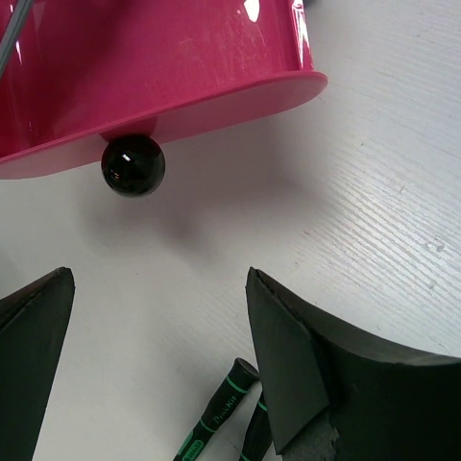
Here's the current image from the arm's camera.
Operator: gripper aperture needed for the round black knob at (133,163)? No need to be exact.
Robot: About 3 centimetres
